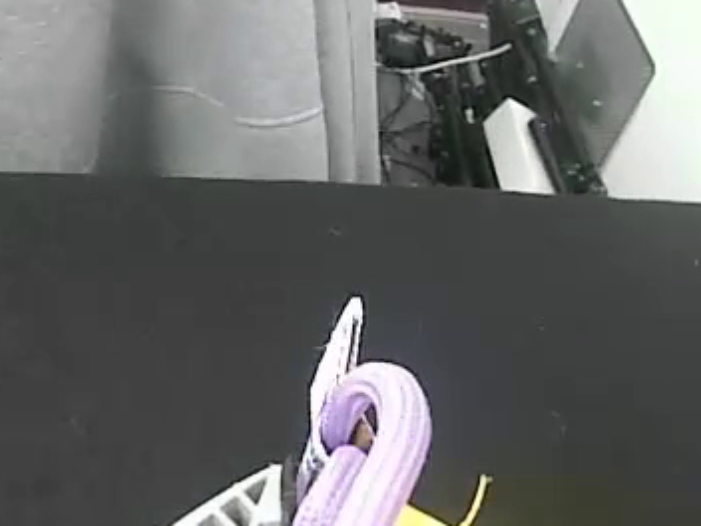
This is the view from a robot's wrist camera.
Question: What's the depth to the point at (632, 120)?
Answer: 1.462 meters

Question: Depth check: which is nearer the camera, the point at (311, 58) or the point at (184, 204)?
Answer: The point at (184, 204)

Question: The point at (148, 148) is how far from the camera?
Answer: 0.714 meters

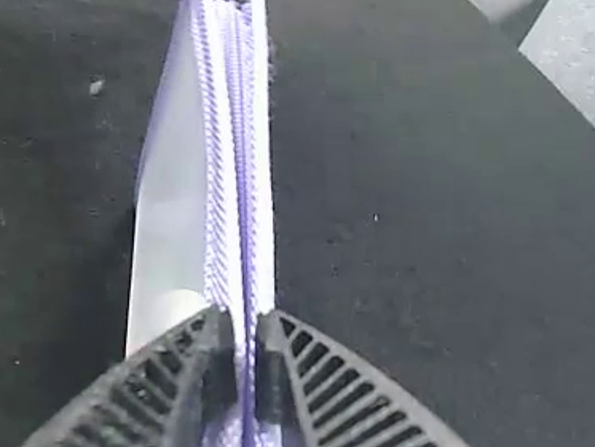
Question: What's the depth to the point at (450, 19)?
Answer: 0.497 meters

Question: Depth check: which is nearer the camera, the point at (578, 56) or the point at (45, 149)?
Answer: The point at (45, 149)

Question: The point at (578, 3) is how far from the camera?
Answer: 0.593 meters

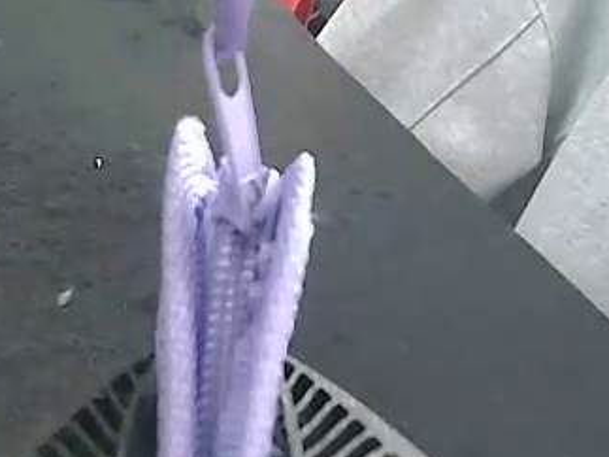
Question: What's the depth to the point at (8, 250)?
Answer: 0.373 meters

Question: Depth check: which is nearer the camera, the point at (468, 423) or the point at (381, 40)?
Answer: The point at (468, 423)

Question: The point at (323, 201) is how far from the camera?
Answer: 0.496 meters

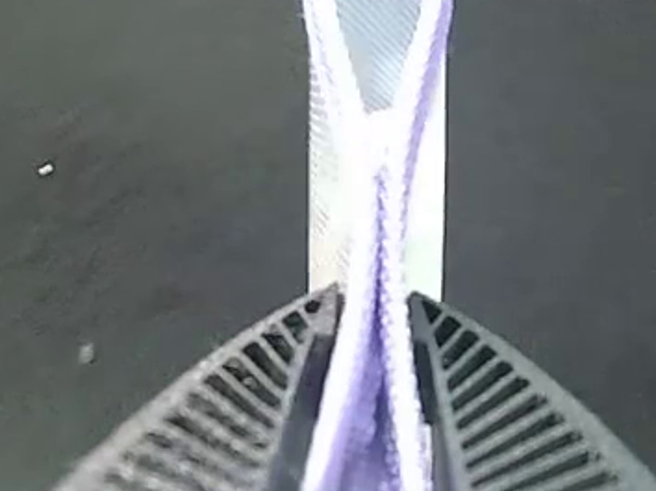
Question: What's the depth to the point at (606, 50)?
Answer: 0.443 meters

Question: Depth check: which is nearer the camera, the point at (643, 276) or the point at (228, 100)?
Answer: The point at (643, 276)

Question: The point at (284, 345) is how far from the camera?
Answer: 0.121 meters

